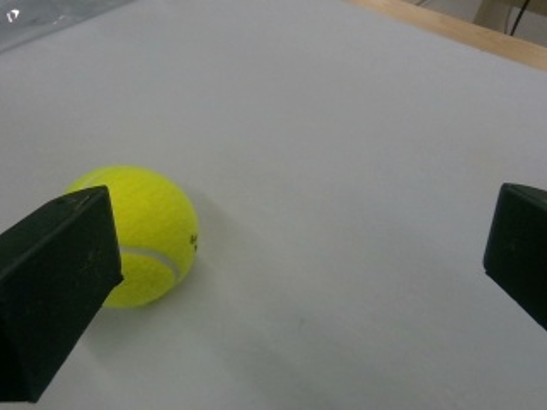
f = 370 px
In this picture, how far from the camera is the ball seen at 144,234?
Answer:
15.0 cm
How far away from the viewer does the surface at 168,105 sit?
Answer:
29.6 cm
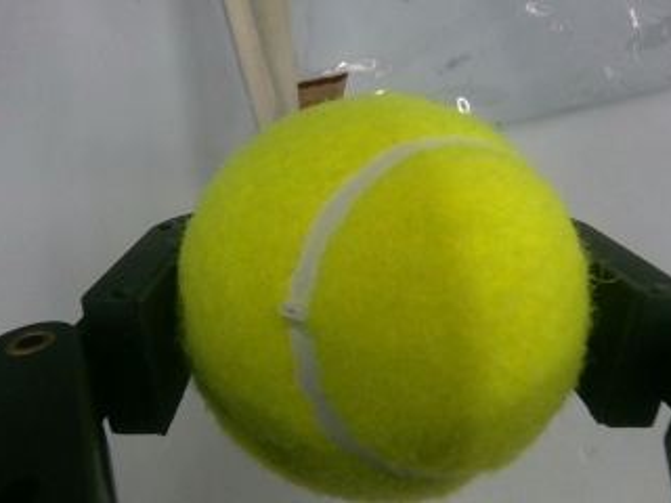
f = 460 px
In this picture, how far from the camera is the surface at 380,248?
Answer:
6.2 cm
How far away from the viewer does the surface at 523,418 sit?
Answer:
6.6 cm
